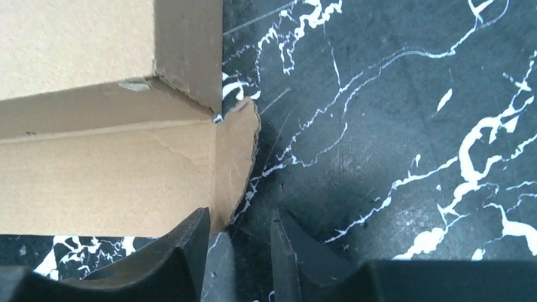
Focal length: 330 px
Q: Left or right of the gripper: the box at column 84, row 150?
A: left
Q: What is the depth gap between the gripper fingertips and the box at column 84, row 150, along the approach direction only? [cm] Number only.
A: 5.7
